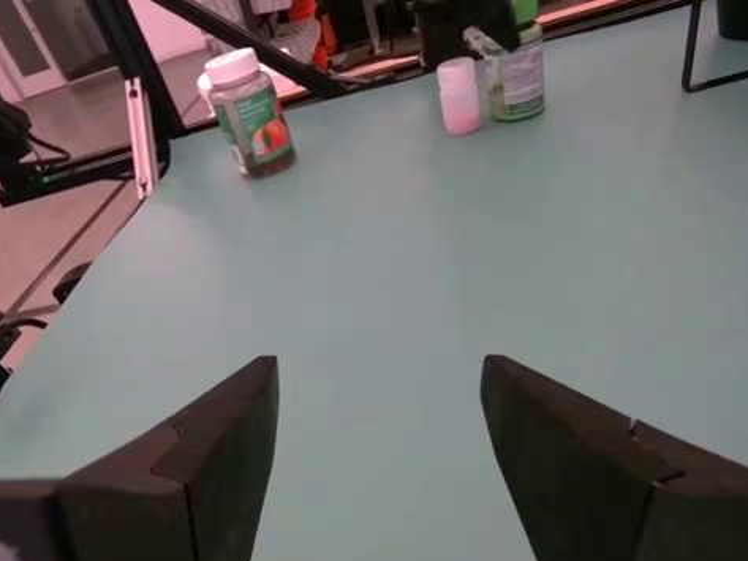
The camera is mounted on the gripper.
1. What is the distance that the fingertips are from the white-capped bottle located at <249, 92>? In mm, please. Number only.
432
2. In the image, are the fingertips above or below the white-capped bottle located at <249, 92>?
below
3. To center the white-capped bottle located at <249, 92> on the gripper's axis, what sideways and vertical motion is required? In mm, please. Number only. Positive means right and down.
(-87, -59)
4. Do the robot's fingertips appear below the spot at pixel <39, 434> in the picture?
no
